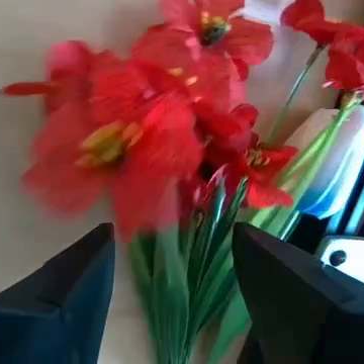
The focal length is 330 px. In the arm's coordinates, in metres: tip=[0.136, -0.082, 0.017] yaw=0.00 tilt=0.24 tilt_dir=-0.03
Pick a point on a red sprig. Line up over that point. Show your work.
Red sprig: pixel (148, 131)
Spot straight below the gripper: (171, 225)
Offset right in the image ≈ -0.011 m
Offset up in the image ≈ 0.036 m
Image right, in the arm's axes = (cos(yaw), sin(yaw)) = (cos(0.00), sin(0.00)) = (1.000, 0.000)
Image up, in the arm's axes = (-sin(yaw), cos(yaw)) = (0.000, 1.000)
Move = offset right × image right + offset up × image up = -0.011 × (1.000, 0.000) + 0.036 × (0.000, 1.000) = (-0.011, 0.036) m
Target = tip + move = (0.136, -0.082) + (-0.011, 0.036) = (0.125, -0.046) m
Distance to move = √((-0.011)² + 0.036²) = 0.038 m
Already lined up (within 0.02 m)? 0.038 ≥ 0.02, so no
